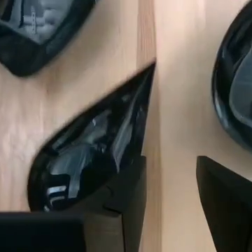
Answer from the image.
The lateral move that lines the hand up with the teardrop dish at pixel 92,148 is 4.3 centimetres to the left.
In the gripper's forward direction, the gap from the tips to the teardrop dish at pixel 92,148 measures 1.6 centimetres.
In the wrist camera image, the vertical offset of the teardrop dish at pixel 92,148 from the gripper's pointing line is 0.3 centimetres up.
